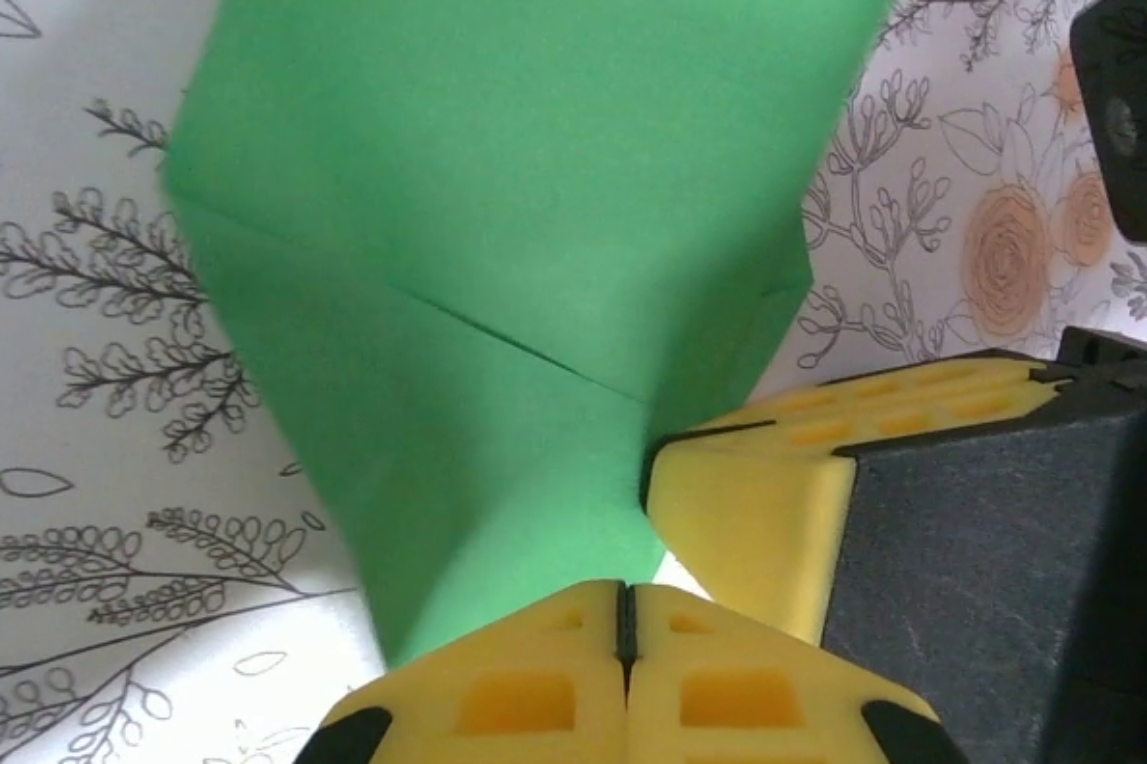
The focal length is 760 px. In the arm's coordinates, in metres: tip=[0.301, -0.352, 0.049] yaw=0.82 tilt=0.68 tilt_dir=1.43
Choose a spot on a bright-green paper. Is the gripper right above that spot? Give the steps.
Bright-green paper: pixel (503, 132)
Going straight down, the gripper lands at: (510, 546)
Offset right in the picture ≈ 0.000 m
Offset up in the picture ≈ 0.066 m
Picture right, in the arm's axes = (cos(yaw), sin(yaw)) = (cos(0.82), sin(0.82)) = (0.682, 0.731)
Picture up, in the arm's axes = (-sin(yaw), cos(yaw)) = (-0.731, 0.682)
Move = offset right * picture right + offset up * picture up = 0.000 * (0.682, 0.731) + 0.066 * (-0.731, 0.682) = (-0.048, 0.045) m
New position = tip + move = (0.301, -0.352) + (-0.048, 0.045) = (0.253, -0.307) m
Distance to move = sqrt((-0.048)^2 + 0.045^2) = 0.066 m
Lined up (within 0.02 m)? 0.066 >= 0.02, so no
